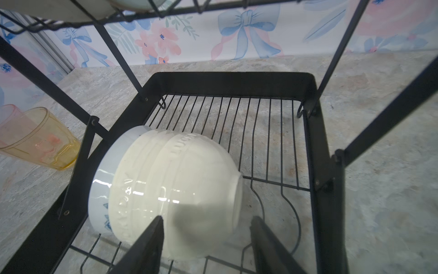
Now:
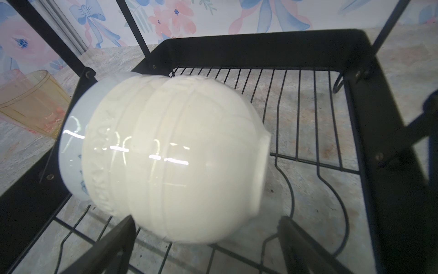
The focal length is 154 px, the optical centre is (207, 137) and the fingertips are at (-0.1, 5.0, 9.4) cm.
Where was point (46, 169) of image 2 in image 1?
[63, 206]
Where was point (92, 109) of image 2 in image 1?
[116, 164]
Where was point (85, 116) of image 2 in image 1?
[109, 168]
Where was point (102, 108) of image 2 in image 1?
[124, 164]
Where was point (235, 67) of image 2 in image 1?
[217, 95]
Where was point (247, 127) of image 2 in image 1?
[222, 169]
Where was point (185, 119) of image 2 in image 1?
[181, 171]
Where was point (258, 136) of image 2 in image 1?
[230, 176]
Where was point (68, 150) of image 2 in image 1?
[97, 195]
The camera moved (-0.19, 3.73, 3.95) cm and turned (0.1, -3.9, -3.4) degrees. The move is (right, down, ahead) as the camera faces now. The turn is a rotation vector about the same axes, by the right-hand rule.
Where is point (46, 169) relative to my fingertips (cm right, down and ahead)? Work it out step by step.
In image 1: (63, 206)
Lens distortion: small
With the camera's turn undone = (63, 206) rotated by (-0.1, 3.9, 3.4) degrees = (78, 194)
Shift in x = 78 - 46 = 32 px
Pixels from centre = 78 - 207 = -129 px
Depth = (focal length * move right - pixels from centre * move ahead) / shift = (154 * (-0.19) - (-129) * 3.95) / 32 = (-29.26 - (-509.55)) / 32 = 480.29 / 32 = 15.0 cm
Right of the camera: about -15.7 cm
Down from the camera: about 2.9 cm
Offset = (right, down, depth) - fingertips = (-15.7, 2.9, 15.0) - (-0.1, 5.0, 9.4) = (-15.6, -2.1, 5.6) cm
If I closed now, would that point be between the fingertips? no
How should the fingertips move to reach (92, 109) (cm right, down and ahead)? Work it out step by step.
In image 1: (116, 164)
Lens distortion: small
With the camera's turn undone = (116, 164) rotated by (-0.1, 3.9, 3.4) degrees = (128, 158)
Shift in y = 158 - 109 = 49 px
Pixels from centre = 158 - 137 = 21 px
Depth = (focal length * move down - pixels from centre * move ahead) / shift = (154 * 3.73 - 21 * 3.95) / 49 = (574.42 - 82.95) / 49 = 491.47 / 49 = 10.0 cm
Right of the camera = (x - centre x) * depth / focal length = (92 - 207) * 10.0 / 154 = -7.5 cm
Down from the camera = (y - centre y) * depth / focal length = (109 - 137) * 10.0 / 154 = -1.8 cm
Offset = (right, down, depth) - fingertips = (-7.5, -1.8, 10.0) - (-0.1, 5.0, 9.4) = (-7.4, -6.8, 0.6) cm
If I closed now, would that point be between the fingertips? no
